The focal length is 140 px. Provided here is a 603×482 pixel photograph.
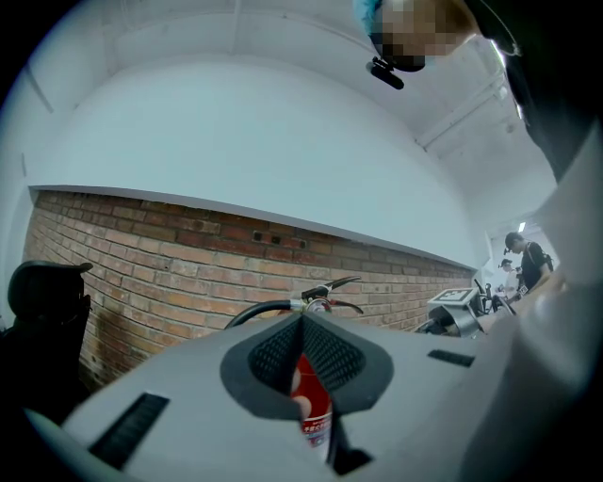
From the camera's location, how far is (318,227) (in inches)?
21.49

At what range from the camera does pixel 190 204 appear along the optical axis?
0.43m

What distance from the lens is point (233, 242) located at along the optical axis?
531 millimetres

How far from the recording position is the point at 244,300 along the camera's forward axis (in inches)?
19.53

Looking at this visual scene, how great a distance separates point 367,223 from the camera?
58.1 cm

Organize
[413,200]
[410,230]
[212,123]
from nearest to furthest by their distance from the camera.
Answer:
1. [212,123]
2. [410,230]
3. [413,200]

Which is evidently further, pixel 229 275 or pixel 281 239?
pixel 281 239

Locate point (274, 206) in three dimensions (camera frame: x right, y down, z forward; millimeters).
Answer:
(-88, -116, 462)

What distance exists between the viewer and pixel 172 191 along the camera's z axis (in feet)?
1.18

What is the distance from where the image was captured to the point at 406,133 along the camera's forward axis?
1.11 m

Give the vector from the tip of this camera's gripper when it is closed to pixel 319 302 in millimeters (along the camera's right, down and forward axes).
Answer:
(17, 29, 71)

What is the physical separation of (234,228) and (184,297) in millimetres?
331

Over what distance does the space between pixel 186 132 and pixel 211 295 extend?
0.66 m

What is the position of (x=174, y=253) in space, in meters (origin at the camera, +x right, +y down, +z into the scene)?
(-0.489, 0.048, 0.444)

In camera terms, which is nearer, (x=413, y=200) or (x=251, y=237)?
(x=251, y=237)

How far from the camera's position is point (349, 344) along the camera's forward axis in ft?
0.20

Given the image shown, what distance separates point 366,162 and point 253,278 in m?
0.79

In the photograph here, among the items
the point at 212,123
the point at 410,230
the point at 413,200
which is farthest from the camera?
the point at 413,200

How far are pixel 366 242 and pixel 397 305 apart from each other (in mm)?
478

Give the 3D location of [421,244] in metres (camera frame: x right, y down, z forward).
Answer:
(0.731, 0.017, 0.713)

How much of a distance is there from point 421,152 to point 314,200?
1.63m

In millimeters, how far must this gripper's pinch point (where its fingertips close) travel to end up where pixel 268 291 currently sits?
466

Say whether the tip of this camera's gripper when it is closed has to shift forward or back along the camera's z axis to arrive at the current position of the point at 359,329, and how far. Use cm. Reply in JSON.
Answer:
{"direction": "back", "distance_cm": 3.6}

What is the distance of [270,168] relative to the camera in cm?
48.1

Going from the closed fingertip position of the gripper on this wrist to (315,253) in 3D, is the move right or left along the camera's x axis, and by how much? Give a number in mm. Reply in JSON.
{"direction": "right", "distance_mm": 55}

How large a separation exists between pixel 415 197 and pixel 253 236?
1029mm
